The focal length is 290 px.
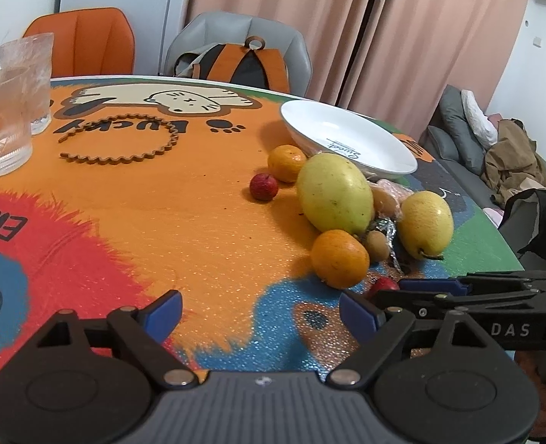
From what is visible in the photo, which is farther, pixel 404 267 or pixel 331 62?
pixel 331 62

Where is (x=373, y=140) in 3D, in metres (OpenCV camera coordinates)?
(0.163, -0.133, 0.429)

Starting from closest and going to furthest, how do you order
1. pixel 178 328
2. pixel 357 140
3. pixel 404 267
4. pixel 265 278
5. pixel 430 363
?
pixel 430 363 → pixel 178 328 → pixel 265 278 → pixel 404 267 → pixel 357 140

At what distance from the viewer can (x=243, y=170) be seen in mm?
295

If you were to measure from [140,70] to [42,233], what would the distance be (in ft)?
3.448

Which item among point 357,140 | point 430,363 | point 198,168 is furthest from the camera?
point 357,140

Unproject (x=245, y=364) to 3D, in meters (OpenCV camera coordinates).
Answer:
(-0.015, 0.081, 0.147)

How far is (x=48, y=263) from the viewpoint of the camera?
5.91 inches

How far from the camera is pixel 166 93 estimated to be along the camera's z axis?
0.425 m

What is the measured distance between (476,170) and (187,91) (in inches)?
82.19

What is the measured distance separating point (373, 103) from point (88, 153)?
1840 millimetres

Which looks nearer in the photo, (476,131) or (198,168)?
(198,168)

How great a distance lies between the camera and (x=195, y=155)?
0.294 m

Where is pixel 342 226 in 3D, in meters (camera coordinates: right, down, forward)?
(0.053, 0.003, 0.214)

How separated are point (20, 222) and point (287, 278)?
0.731ft

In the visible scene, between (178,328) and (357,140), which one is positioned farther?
(357,140)

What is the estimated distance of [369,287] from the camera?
218 millimetres

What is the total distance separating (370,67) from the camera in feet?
4.965

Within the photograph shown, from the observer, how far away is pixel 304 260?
0.724 feet

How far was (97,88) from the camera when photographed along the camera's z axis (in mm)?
400

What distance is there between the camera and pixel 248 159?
31.4 centimetres

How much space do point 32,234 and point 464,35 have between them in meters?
2.475

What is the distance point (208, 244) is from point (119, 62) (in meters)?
0.966
